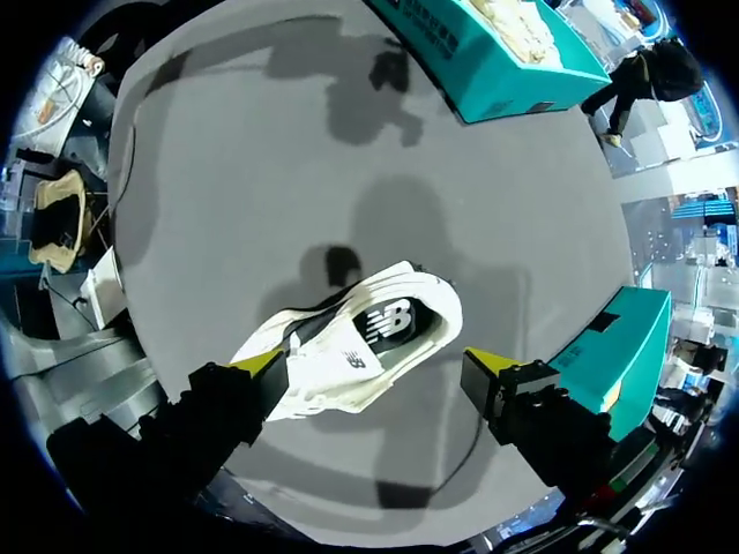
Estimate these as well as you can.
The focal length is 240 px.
From this vantage point, how far off is point <230, 241>? Roughly is fine. Tell me briefly.
=> Approximately 27 cm.
Find the depth of point <373, 387>. Roughly is fine. Tell me briefly.
=> It's 19 cm away.
How far is point <295, 214> from where the picture was taken? Roughly is fine. Tell me briefly.
=> Somewhere near 28 cm.
What distance is point <428, 241> from the camera at? Roughly is fine. Tell me briefly.
=> Close to 29 cm.
Say which is more distant from the camera: point <465, 179> or point <367, 304>. Tell me briefly.
=> Point <465, 179> is deeper.
Does the gap between the lens and point <238, 117> exceed 10 cm? Yes or no?
=> Yes.
how far point <428, 241> from point <230, 241>
Roughly is fine. Tell me briefly.
=> 25 cm
Give me the direct distance from point <373, 387> to point <465, 179>. Roughly is fine. Tell me briefly.
=> roughly 27 cm
